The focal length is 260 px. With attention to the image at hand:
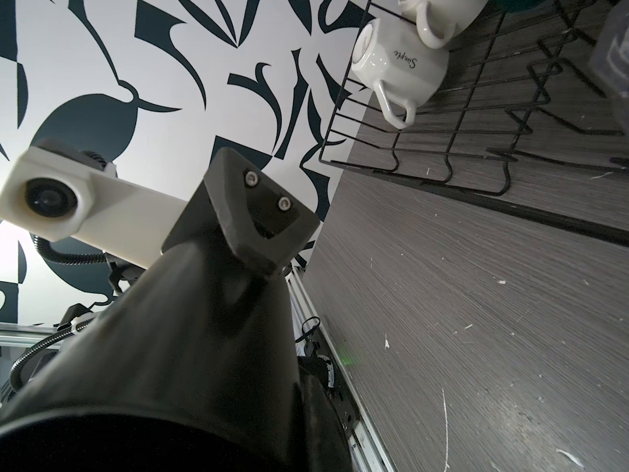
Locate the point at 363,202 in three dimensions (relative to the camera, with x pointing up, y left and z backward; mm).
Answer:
(59, -92, -518)

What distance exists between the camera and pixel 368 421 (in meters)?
0.399

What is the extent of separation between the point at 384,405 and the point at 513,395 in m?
0.176

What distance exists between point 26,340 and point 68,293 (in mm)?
148

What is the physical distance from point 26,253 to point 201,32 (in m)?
0.548

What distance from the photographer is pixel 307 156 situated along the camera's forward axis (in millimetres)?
622

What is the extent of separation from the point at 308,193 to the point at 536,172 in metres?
0.450

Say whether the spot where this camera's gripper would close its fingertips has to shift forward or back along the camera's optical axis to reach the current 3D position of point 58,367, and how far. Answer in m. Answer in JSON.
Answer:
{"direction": "back", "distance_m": 0.040}

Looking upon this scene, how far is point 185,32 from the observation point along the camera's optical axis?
1.537 ft

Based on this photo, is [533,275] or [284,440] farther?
[533,275]

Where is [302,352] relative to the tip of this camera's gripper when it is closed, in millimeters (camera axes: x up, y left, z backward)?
(-193, 28, -499)

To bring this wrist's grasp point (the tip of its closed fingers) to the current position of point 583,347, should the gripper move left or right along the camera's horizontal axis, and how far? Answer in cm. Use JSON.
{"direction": "right", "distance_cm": 21.3}

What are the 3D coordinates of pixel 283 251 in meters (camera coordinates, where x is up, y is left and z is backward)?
(-0.006, 0.012, -0.099)

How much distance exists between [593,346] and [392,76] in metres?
0.322

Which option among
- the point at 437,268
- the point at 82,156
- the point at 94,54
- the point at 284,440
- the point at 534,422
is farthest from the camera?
the point at 94,54

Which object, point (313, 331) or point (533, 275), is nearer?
point (533, 275)

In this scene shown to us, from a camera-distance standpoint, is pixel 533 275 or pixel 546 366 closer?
pixel 546 366

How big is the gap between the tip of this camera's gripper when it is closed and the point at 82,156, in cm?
16.0

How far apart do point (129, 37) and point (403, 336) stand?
2.121ft

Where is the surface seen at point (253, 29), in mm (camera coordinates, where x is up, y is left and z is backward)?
(369, 119, -501)

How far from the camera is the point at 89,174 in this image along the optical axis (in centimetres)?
12.9

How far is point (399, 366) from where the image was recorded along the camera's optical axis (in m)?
0.373

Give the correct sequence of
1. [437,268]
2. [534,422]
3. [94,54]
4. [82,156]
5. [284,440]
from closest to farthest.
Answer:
1. [284,440]
2. [82,156]
3. [534,422]
4. [437,268]
5. [94,54]

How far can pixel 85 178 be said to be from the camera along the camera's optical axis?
0.126 meters

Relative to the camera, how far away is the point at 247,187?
0.133m

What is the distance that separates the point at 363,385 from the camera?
16.71 inches

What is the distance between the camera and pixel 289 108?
1.879 feet
